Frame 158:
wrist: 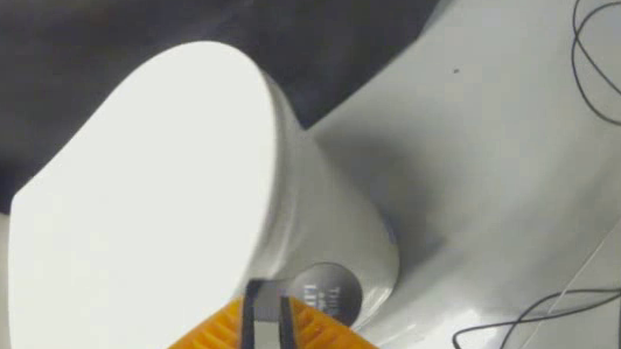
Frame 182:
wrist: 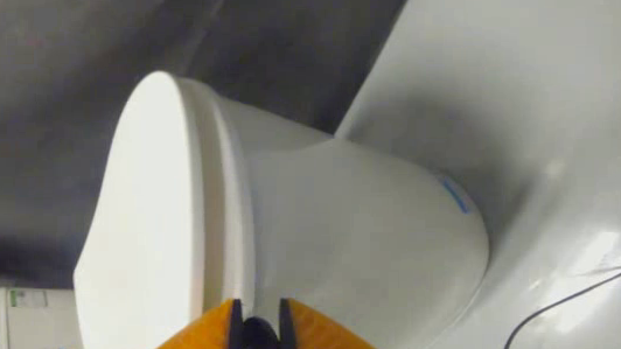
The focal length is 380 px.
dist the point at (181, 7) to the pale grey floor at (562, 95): 40.7cm
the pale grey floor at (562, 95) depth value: 26.7cm
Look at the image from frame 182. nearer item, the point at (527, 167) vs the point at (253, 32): the point at (527, 167)
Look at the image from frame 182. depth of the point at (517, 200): 30.6cm
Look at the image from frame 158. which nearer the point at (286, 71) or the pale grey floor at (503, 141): the pale grey floor at (503, 141)
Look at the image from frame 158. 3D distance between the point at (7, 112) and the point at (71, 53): 15.8cm
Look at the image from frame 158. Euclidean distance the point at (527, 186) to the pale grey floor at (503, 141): 6.9cm
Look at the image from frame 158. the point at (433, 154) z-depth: 45.5cm
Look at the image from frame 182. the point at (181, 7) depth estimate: 36.9cm
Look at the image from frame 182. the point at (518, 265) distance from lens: 29.5cm
